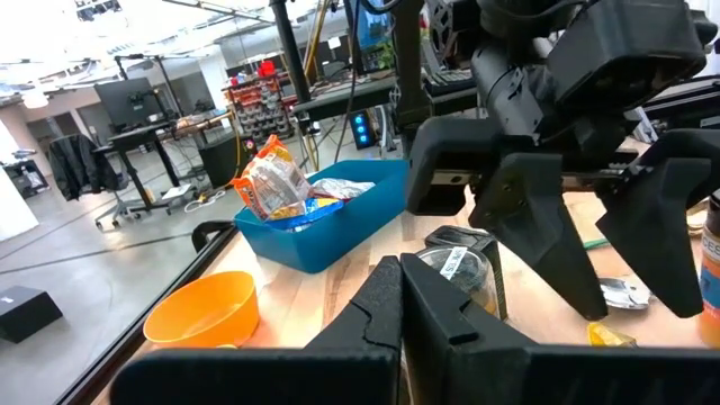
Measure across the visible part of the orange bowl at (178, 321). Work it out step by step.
True span ≈ 11.9 cm
Edge pixels: (151, 312), (257, 307)
Span in pixels = √((257 - 151)² + (312 - 307)²) = 106 px
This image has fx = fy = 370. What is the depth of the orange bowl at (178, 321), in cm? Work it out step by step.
Depth = focal length × true span / span in pixels = 370 × 11.9 / 106 = 41.5 cm
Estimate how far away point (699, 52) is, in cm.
15.8
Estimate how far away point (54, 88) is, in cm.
450.2
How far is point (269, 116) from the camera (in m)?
4.913
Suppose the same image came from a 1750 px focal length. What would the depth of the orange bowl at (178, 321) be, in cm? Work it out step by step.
Depth = focal length × true span / span in pixels = 1750 × 11.9 / 106 = 196.5 cm
